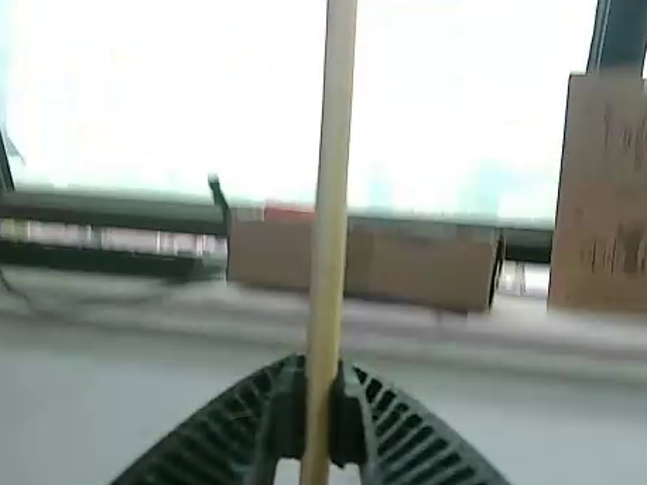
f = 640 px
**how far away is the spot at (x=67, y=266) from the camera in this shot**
48.3 cm

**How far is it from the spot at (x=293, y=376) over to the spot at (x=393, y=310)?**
29.5 cm

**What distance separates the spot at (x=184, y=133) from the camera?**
63.1 cm

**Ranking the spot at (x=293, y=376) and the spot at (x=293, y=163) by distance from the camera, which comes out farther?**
the spot at (x=293, y=163)

